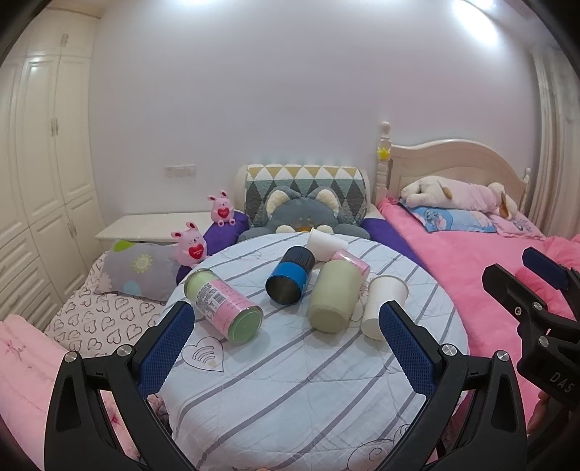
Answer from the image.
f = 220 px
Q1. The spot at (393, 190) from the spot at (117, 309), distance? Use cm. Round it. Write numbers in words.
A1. one hundred seventy-two centimetres

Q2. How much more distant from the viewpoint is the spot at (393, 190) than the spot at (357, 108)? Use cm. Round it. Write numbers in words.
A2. eighteen centimetres

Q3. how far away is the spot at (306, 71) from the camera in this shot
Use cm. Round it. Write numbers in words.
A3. one hundred two centimetres

